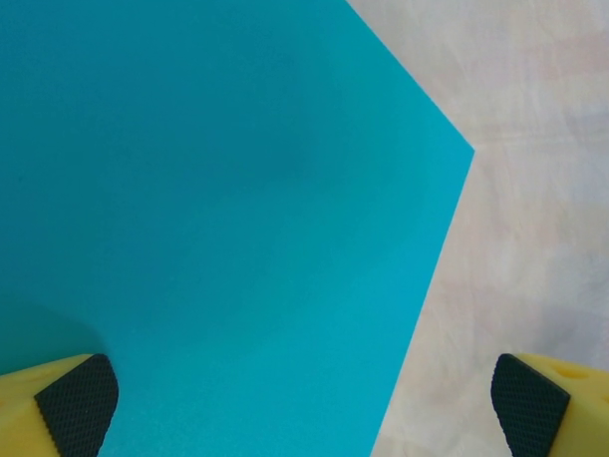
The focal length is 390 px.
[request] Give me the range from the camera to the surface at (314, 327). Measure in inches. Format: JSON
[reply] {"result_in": 5.3}
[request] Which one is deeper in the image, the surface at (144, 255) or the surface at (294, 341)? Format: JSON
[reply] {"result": "surface at (294, 341)"}
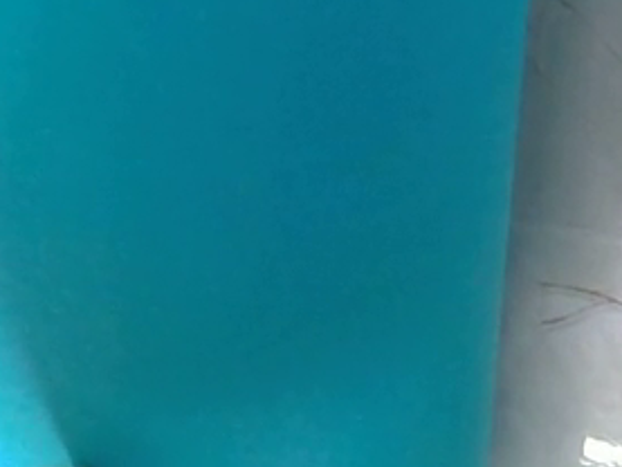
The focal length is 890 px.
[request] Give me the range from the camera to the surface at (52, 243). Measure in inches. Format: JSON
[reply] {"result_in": 3.0}
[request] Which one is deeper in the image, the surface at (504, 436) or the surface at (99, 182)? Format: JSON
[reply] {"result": "surface at (504, 436)"}
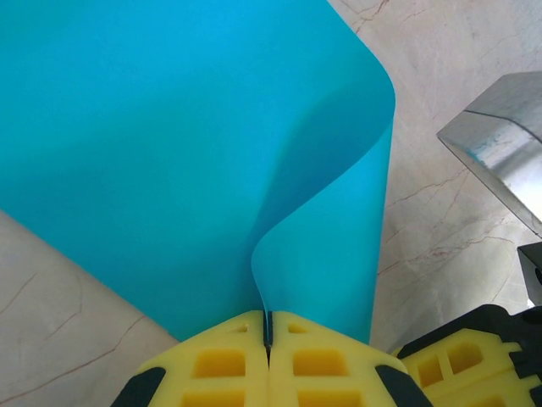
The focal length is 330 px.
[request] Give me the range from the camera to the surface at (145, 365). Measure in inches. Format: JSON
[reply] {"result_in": 2.5}
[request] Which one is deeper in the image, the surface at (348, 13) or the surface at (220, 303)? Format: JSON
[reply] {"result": "surface at (348, 13)"}
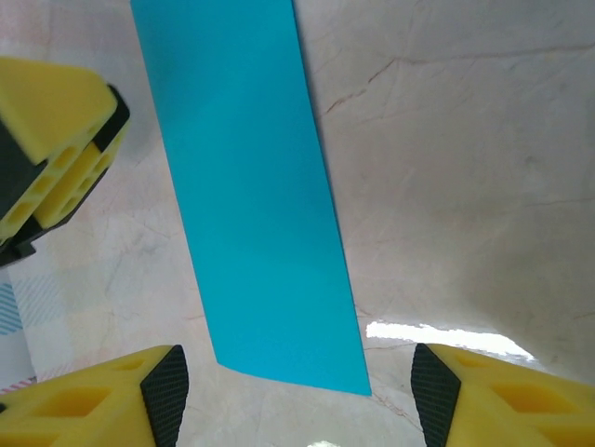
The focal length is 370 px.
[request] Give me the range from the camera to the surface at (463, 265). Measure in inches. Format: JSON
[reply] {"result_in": 4.1}
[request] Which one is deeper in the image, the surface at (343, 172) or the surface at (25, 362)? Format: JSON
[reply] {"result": "surface at (25, 362)"}
